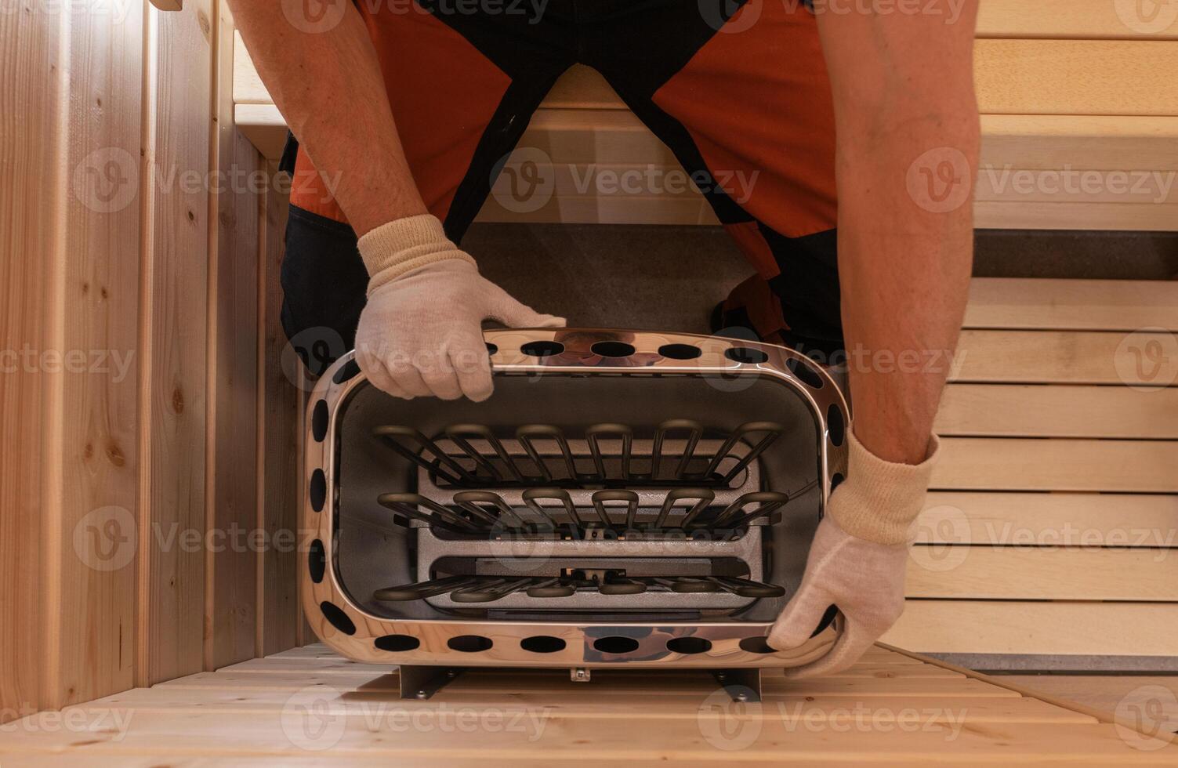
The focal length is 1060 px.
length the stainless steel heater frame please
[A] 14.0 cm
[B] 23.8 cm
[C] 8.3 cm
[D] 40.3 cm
[D] 40.3 cm

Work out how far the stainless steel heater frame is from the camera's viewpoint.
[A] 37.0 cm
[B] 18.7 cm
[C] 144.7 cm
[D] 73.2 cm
[D] 73.2 cm

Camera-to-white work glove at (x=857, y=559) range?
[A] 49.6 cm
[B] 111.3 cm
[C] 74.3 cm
[C] 74.3 cm

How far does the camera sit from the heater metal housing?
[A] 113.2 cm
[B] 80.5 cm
[B] 80.5 cm

